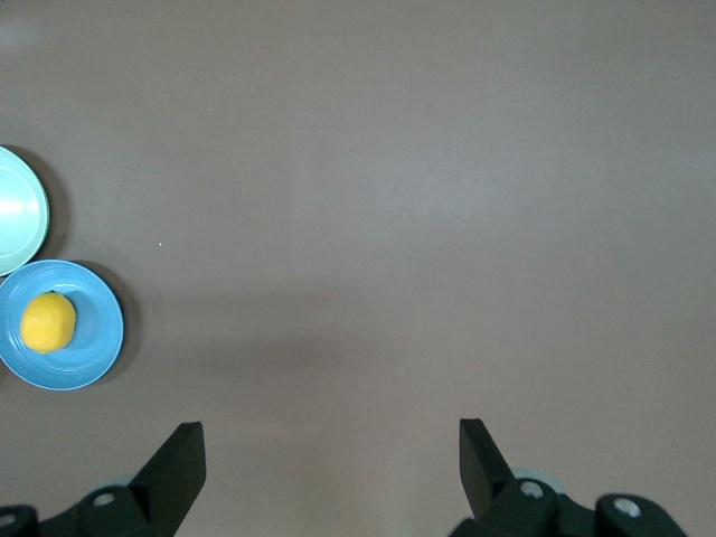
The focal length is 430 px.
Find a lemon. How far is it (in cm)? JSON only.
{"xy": [48, 318], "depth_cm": 60.3}
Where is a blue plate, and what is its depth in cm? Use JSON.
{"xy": [71, 368], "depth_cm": 66.3}
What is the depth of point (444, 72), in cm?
62.1
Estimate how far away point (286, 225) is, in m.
0.646
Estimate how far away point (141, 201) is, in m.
0.645
